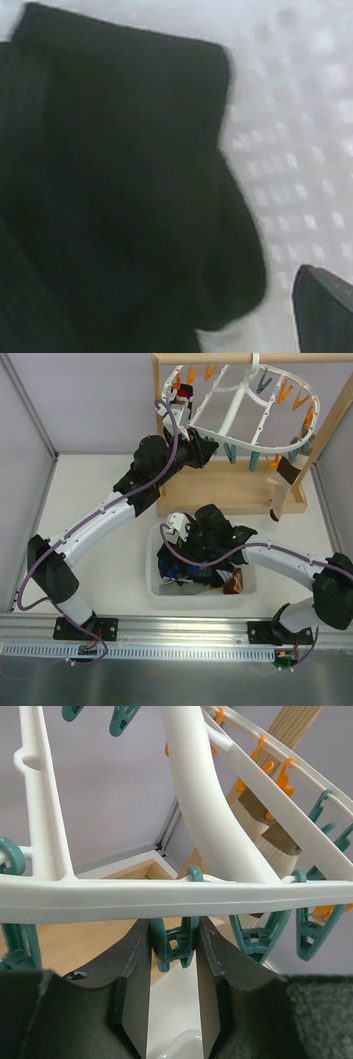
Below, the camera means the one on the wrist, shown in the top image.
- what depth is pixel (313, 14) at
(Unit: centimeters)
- 20 cm.
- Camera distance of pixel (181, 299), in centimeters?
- 23 cm.
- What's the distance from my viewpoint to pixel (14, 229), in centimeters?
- 19 cm.
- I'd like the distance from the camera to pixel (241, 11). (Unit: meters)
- 0.23 m.
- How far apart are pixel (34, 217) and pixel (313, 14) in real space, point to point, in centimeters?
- 10 cm.
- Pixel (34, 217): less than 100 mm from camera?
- No.
